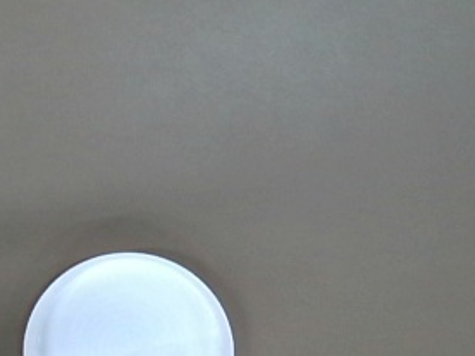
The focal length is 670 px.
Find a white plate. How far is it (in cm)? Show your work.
Pixel: (126, 327)
Edge pixels: (24, 354), (233, 354)
Span in pixels = 233 - 24 = 209 px
Physical span: about 18.3 cm
Depth = focal length * physical span / span in pixels = 670 * 18.3 / 209 = 58.7 cm
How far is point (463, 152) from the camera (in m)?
0.579
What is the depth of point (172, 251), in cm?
58.9
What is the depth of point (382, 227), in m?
0.587
